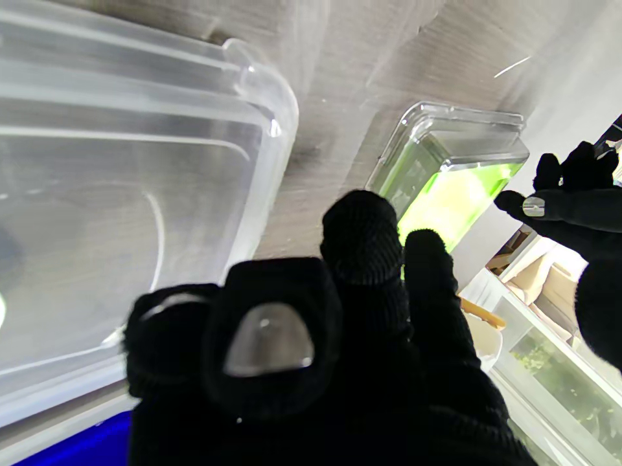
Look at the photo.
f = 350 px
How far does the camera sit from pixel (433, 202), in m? 0.207 m
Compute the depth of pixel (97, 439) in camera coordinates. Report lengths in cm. 16.8 cm
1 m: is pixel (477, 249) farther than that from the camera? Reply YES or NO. NO
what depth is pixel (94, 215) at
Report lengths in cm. 10.4 cm
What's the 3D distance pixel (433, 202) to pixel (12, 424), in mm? 219 mm
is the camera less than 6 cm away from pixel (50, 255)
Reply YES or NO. NO
